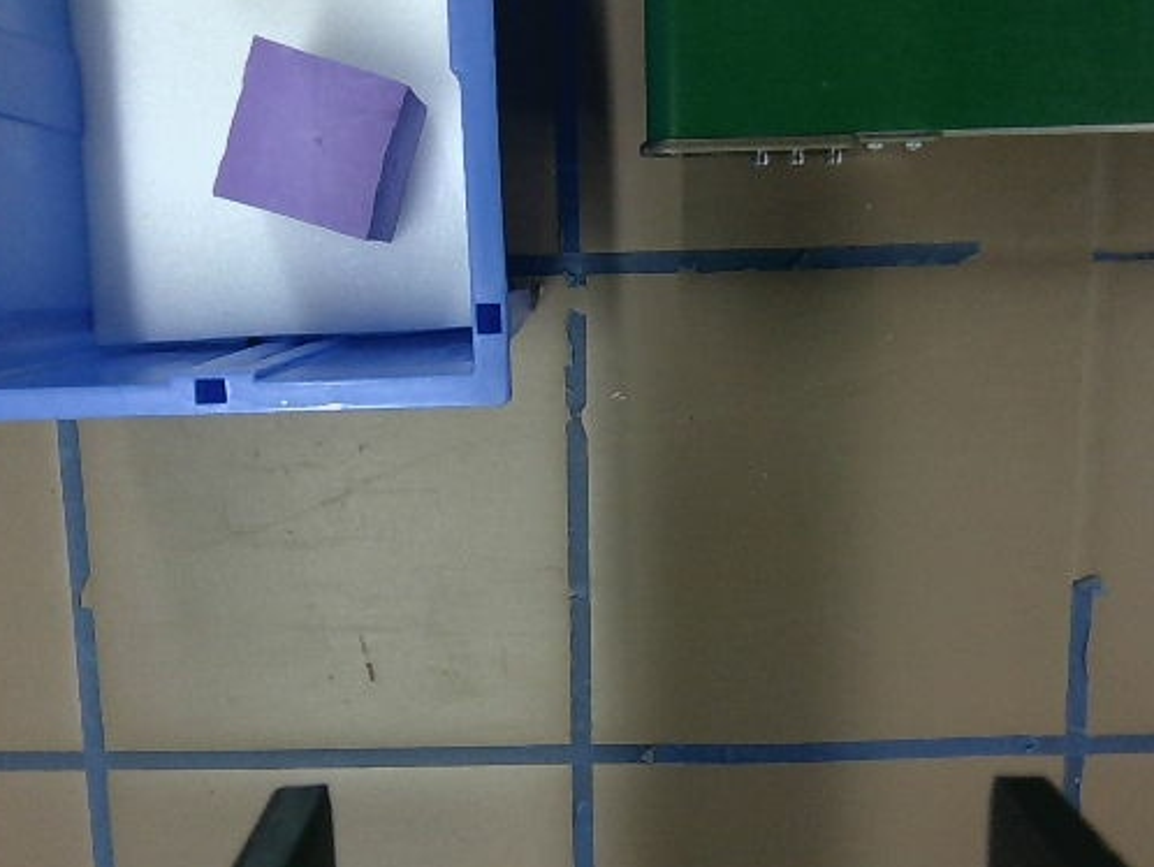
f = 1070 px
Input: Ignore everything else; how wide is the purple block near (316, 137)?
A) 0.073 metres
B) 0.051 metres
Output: A
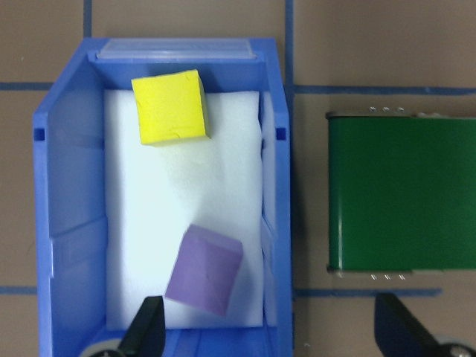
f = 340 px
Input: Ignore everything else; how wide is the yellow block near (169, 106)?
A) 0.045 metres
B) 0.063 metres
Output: B
